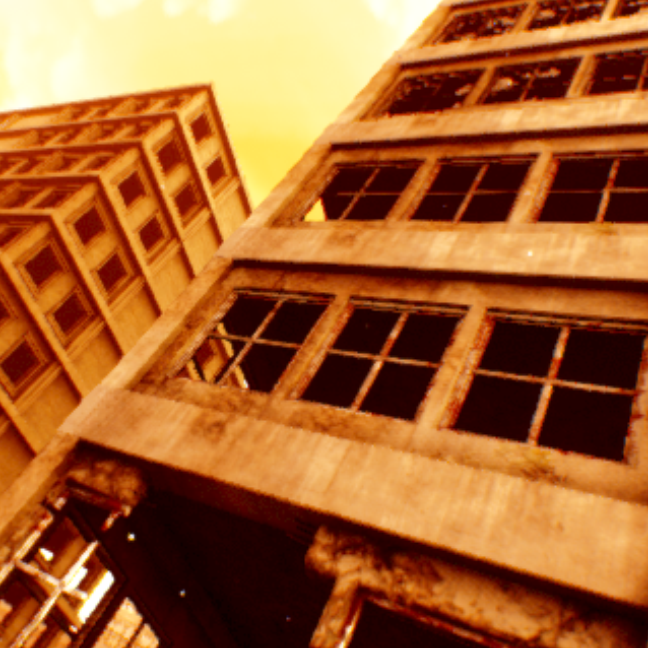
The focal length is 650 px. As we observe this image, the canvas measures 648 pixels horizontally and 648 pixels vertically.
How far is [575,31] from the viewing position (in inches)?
431

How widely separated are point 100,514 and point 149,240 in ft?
89.4

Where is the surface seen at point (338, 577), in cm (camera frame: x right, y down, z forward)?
(6, 173, 451)

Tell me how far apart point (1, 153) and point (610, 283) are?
33991mm

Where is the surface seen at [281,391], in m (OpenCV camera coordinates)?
(-0.44, 0.62, 6.05)

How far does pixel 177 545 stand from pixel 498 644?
4274mm

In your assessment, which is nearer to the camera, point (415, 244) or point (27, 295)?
point (415, 244)

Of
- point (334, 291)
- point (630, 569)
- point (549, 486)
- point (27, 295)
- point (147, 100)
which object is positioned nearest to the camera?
point (630, 569)

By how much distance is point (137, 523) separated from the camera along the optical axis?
22.0ft

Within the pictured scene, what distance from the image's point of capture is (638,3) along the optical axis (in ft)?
42.6

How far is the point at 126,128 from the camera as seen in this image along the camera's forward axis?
3111cm

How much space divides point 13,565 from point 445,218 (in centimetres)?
771

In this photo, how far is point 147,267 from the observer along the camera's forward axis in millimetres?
29099

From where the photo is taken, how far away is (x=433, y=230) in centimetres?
761

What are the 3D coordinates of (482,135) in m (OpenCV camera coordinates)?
(1.98, -2.47, 8.96)

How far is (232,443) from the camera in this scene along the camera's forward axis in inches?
216

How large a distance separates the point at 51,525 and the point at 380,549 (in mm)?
3128

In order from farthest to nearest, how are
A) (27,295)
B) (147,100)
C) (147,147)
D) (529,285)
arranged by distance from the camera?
(147,100)
(147,147)
(27,295)
(529,285)

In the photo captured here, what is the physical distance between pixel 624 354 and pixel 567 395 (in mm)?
848

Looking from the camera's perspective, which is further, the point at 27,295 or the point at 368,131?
the point at 27,295

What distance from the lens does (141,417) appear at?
5.97 metres

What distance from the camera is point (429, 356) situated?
805cm

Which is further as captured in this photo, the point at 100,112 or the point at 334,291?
the point at 100,112
